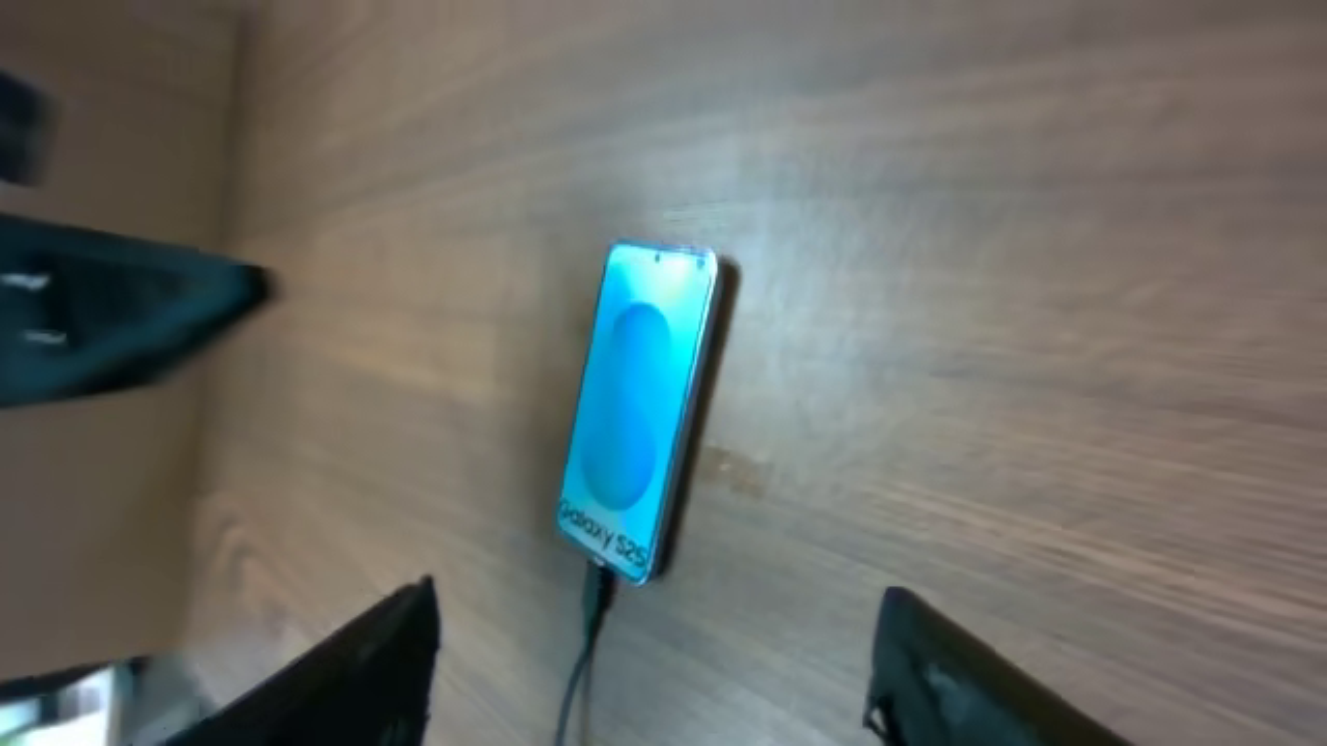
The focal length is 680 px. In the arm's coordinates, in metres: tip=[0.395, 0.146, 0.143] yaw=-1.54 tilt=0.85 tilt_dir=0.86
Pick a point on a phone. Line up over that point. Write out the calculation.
Phone: pixel (652, 332)
Where the gripper would land: (967, 522)
Gap right in the picture ≈ -0.126 m
Gap up in the picture ≈ 0.072 m
Picture right, in the arm's axes = (cos(yaw), sin(yaw)) = (cos(-1.54), sin(-1.54)) = (0.031, -1.000)
Picture up, in the arm's axes = (-sin(yaw), cos(yaw)) = (1.000, 0.031)
Move = gap right * picture right + gap up * picture up = -0.126 * (0.031, -1.000) + 0.072 * (1.000, 0.031) = (0.068, 0.128) m
Goal = tip + move = (0.395, 0.146) + (0.068, 0.128) = (0.463, 0.274) m
Distance to move = sqrt(0.068^2 + 0.128^2) = 0.145 m
Lined up already (within 0.02 m)? 0.145 >= 0.02, so no
